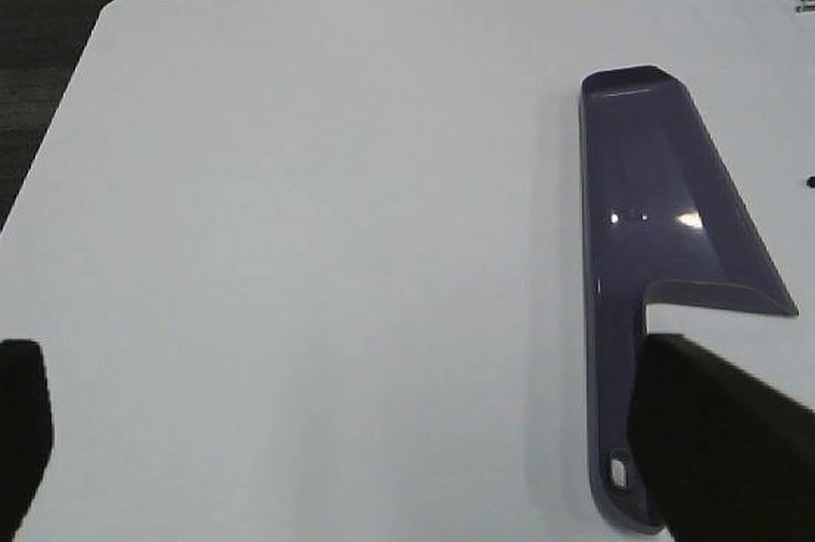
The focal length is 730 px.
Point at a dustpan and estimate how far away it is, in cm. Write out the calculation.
Pixel: (659, 258)
Opposite edges: (583, 301), (790, 297)
Apparent size = √((790 - 583)² + (301 - 297)²) = 207 px
Real size ≈ 11.7 cm
Distance from the camera = focal length × real size / apparent size = 730 × 11.7 / 207 = 41.3 cm
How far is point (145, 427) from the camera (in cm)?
40.3
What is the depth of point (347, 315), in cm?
44.1
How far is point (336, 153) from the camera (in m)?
0.531
